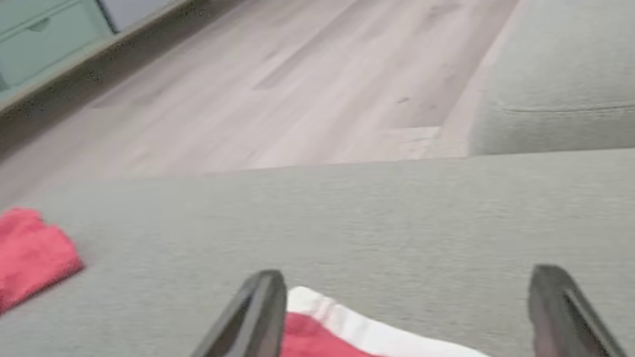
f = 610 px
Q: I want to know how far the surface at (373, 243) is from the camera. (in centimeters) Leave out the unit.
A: 34.1
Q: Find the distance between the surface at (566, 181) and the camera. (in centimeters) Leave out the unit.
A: 34.0
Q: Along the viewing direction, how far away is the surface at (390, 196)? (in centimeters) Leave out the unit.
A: 39.3
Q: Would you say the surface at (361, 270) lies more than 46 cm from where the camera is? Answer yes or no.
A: No
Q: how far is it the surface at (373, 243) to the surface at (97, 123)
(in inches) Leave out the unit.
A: 77.1
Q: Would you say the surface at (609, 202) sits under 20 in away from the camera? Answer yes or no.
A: Yes
